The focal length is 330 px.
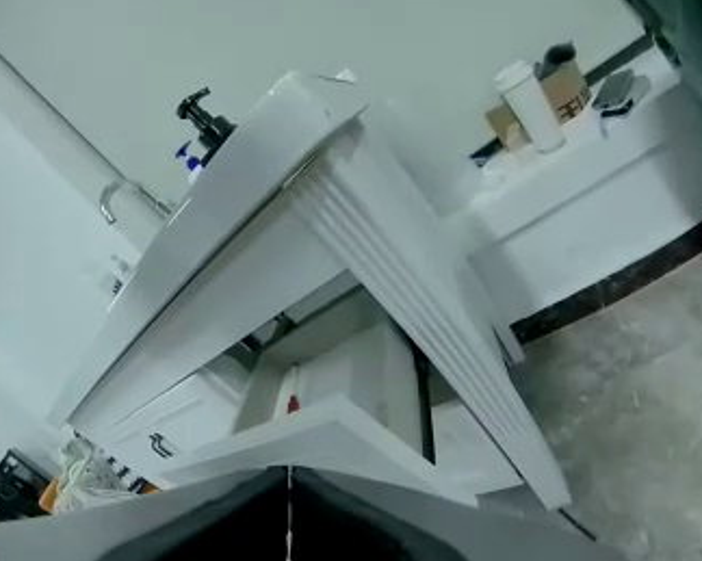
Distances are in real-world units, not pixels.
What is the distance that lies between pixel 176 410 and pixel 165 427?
0.308ft

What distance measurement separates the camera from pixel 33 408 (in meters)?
1.793

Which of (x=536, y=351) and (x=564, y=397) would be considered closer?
(x=564, y=397)

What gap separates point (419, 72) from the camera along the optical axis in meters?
0.734

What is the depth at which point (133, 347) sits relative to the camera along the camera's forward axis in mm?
391

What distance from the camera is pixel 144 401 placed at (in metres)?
0.474

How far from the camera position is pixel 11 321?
3.931 feet

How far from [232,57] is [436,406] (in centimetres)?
90.5

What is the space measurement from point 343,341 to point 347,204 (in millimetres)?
241

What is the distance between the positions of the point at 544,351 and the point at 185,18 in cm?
127.0

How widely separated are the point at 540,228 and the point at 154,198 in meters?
0.887

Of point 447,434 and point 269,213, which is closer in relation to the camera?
point 269,213

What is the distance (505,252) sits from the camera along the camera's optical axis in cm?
74.2

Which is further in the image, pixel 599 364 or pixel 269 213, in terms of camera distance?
pixel 599 364

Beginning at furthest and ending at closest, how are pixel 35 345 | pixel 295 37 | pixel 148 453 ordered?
pixel 35 345 > pixel 295 37 > pixel 148 453

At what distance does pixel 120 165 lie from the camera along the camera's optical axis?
2.973 ft

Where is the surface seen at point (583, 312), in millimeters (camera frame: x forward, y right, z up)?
(783, 609, -73)

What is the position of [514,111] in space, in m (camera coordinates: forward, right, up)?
(0.643, 0.352, 0.358)

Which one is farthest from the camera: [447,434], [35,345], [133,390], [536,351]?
[35,345]

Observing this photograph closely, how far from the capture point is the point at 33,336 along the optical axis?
4.038ft

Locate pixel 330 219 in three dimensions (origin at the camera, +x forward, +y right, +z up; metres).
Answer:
(0.262, -0.016, 0.049)

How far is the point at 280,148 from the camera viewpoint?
202mm

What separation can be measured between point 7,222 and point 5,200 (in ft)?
0.333
